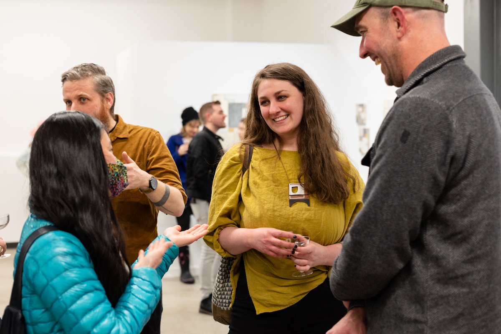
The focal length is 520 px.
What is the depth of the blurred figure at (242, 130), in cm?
587.1
